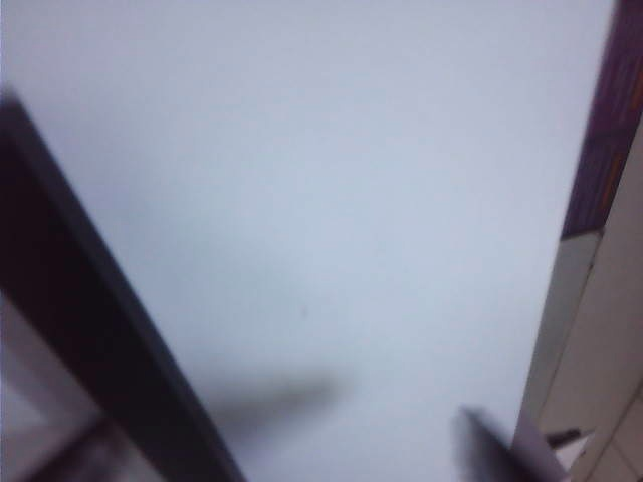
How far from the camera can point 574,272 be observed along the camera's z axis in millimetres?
1671

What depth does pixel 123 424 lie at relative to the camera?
0.092 metres

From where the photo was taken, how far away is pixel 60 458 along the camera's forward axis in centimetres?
7.9

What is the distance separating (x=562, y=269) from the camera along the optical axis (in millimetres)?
1653
